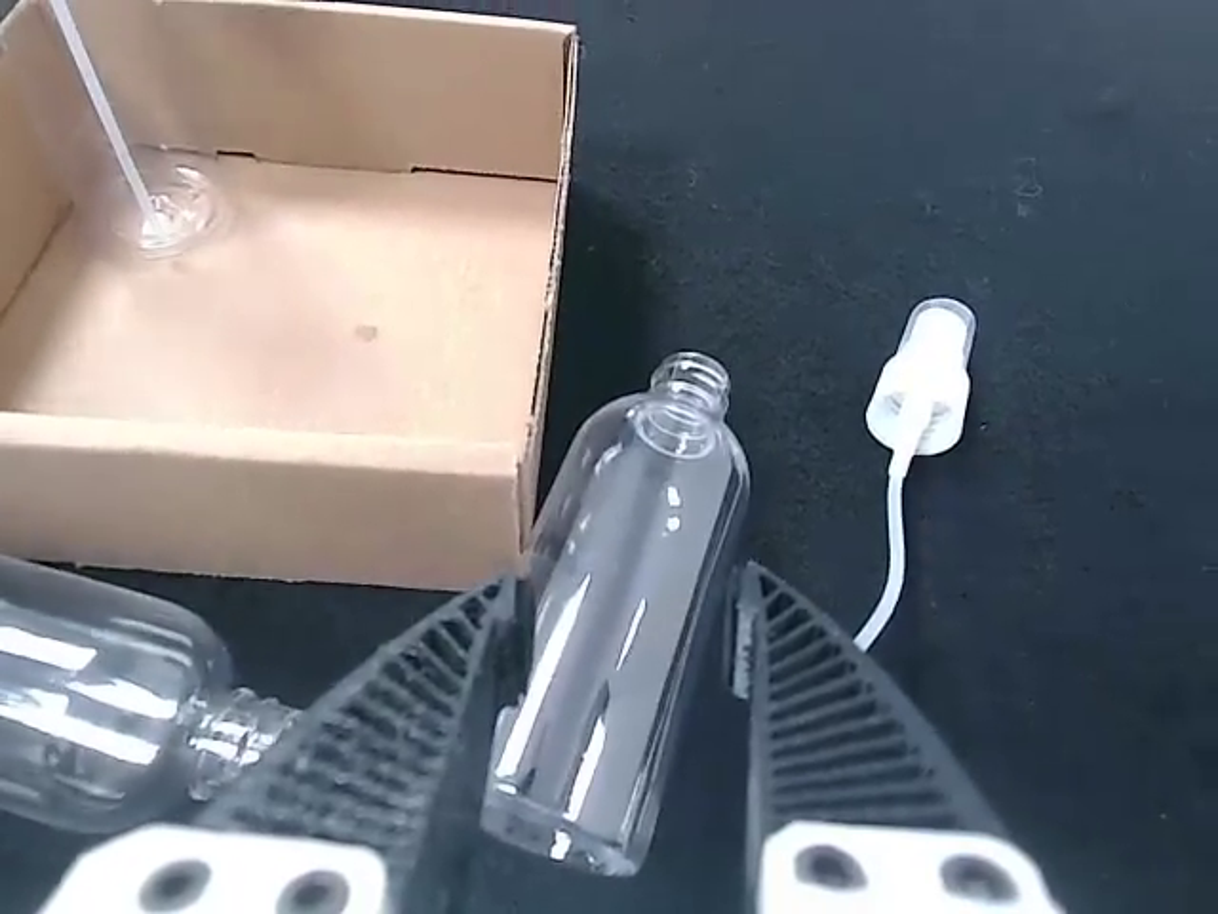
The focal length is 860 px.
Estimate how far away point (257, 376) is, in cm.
23.1
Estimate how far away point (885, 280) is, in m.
0.262
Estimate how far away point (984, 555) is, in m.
0.209
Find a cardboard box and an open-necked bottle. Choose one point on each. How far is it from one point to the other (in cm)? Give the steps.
Cardboard box: pixel (286, 494), depth ≈ 15.8 cm
Open-necked bottle: pixel (621, 608), depth ≈ 16.2 cm
Gap in the image plane ≈ 6.5 cm
Depth gap = 16.2 - 15.8 = 0.4 cm
Distance = √(gap in the image plane² + depth gap²) = √(6.5² + 0.4²) = 6.5 cm
